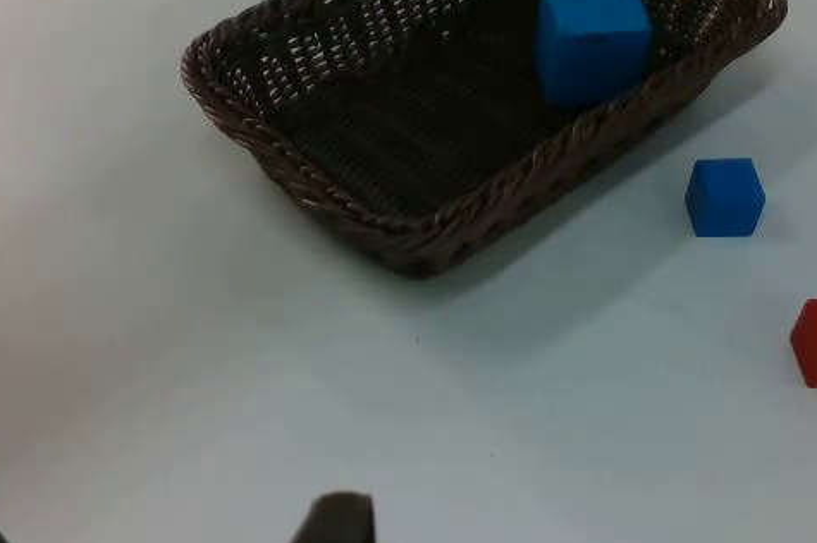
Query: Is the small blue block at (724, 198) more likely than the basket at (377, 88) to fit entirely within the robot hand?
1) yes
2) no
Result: 1)
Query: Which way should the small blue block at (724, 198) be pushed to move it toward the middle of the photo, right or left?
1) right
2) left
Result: 2)
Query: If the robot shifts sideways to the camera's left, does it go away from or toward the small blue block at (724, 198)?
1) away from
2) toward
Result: 1)
